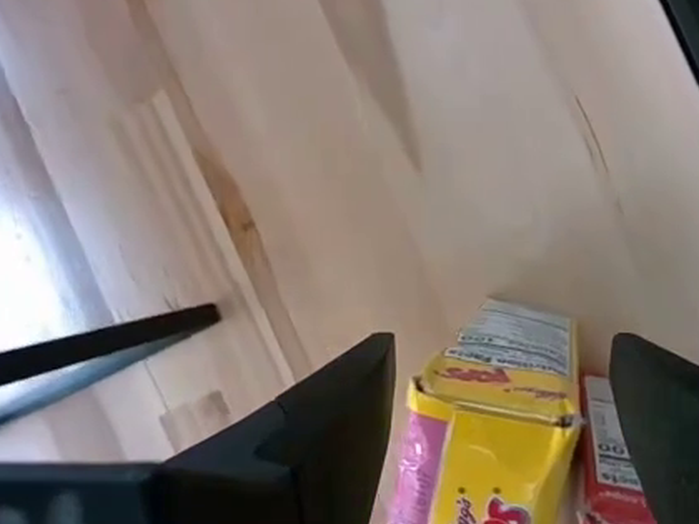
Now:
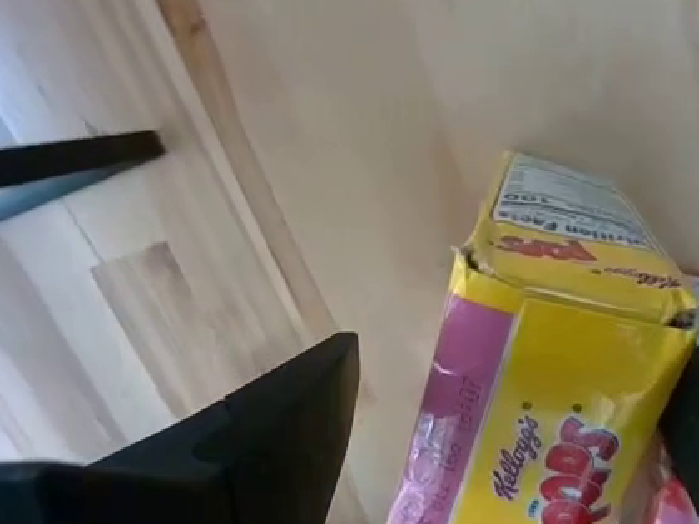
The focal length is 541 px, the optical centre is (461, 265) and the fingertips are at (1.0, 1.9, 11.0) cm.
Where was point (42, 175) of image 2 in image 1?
[130, 344]
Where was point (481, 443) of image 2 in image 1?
[433, 521]
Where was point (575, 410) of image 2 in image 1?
[495, 492]
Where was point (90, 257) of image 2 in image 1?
[160, 406]
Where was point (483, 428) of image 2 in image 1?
[434, 509]
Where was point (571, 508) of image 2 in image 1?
out of view
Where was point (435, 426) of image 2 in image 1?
[401, 510]
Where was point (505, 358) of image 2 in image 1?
[444, 454]
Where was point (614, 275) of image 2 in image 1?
[520, 392]
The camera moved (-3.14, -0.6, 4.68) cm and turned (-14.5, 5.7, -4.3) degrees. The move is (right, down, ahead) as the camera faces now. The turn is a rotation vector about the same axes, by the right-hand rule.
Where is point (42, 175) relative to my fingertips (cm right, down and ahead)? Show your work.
Same point in image 1: (130, 344)
Lens distortion: small
With the camera's turn undone = (130, 344) rotated by (14.5, -5.7, 4.3) degrees = (50, 178)
Shift in x = 50 − 42 = 8 px, too small to triangulate
Estimated depth ≈ 17.7 cm
Right of the camera ≈ -13.9 cm
Down from the camera ≈ -3.0 cm
From the fingertips = (right, down, depth) − fingertips = (-13.9, -3.0, 17.7) − (1.0, 1.9, 11.0) = (-14.9, -4.9, 6.7) cm
If I closed now, would that point be between the fingertips? no
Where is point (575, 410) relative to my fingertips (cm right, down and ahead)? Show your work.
Same point in image 1: (495, 492)
Lens distortion: small
With the camera's turn undone = (495, 492) rotated by (14.5, -5.7, 4.3) degrees = (429, 343)
Shift in x = 429 − 575 = -146 px
Pixels from centre = 429 − 461 = -32 px
Depth = (focal length × move right − pixels from centre × move ahead) / shift = (541 × (-3.14) − (-32) × 4.68) / (-146) = (-1698.74 − (-149.76)) / (-146) = -1548.98 / (-146) = 10.6 cm
Right of the camera = (x − centre x) × depth / focal length = (575 − 461) × 10.6 / 541 = 2.2 cm
Down from the camera = (y − centre y) × depth / focal length = (410 − 265) × 10.6 / 541 = 2.8 cm
From the fingertips = (right, down, depth) − fingertips = (2.2, 2.8, 10.6) − (1.0, 1.9, 11.0) = (1.2, 0.9, -0.4) cm
If I closed now, would that point be between the fingertips? yes
